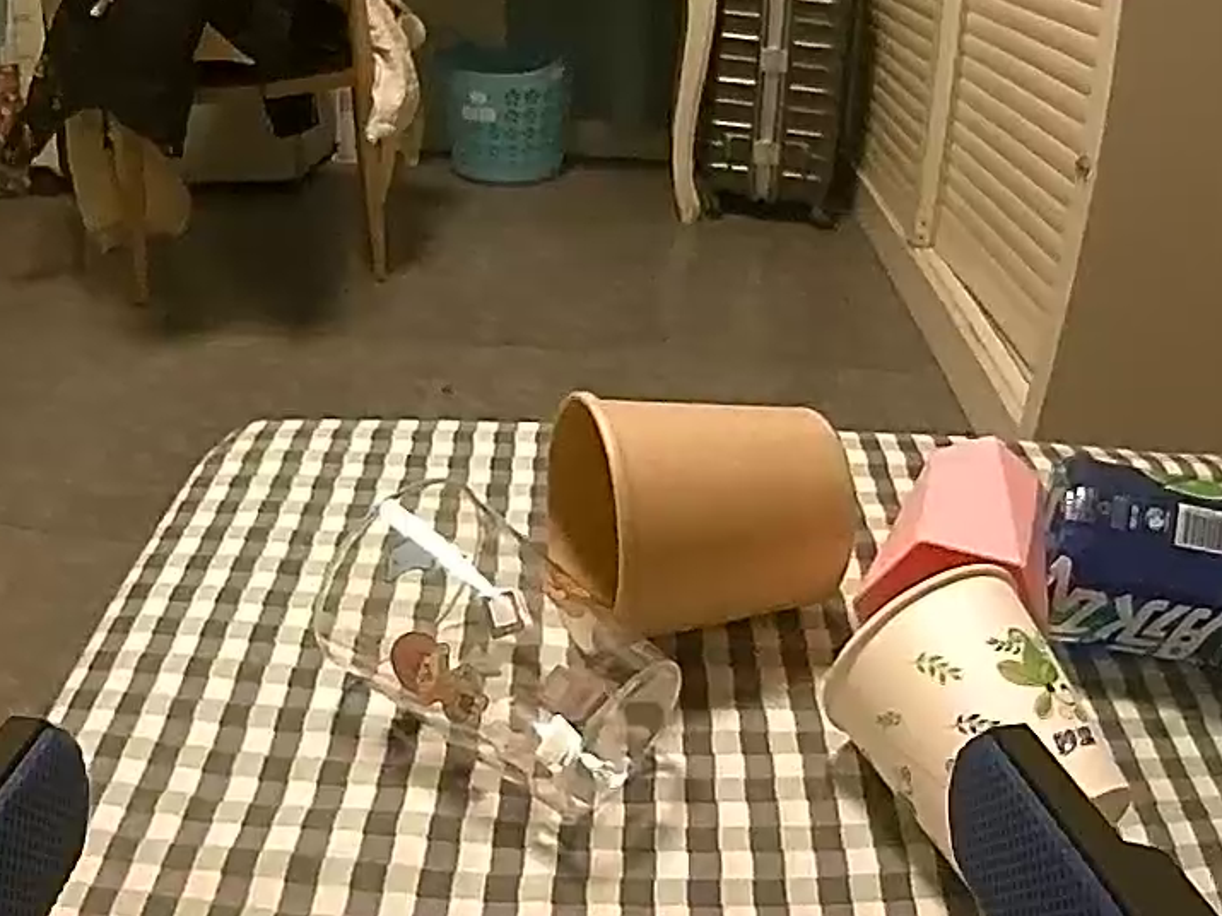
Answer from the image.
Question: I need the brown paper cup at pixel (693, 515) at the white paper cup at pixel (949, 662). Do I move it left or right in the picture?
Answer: Right.

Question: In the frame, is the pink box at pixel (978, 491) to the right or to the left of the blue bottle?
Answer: Left.

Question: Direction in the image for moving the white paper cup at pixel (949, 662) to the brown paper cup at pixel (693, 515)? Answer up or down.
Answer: Up.

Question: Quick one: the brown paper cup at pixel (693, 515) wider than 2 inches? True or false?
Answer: True.

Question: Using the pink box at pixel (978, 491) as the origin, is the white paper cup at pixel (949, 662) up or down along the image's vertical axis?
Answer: Down.

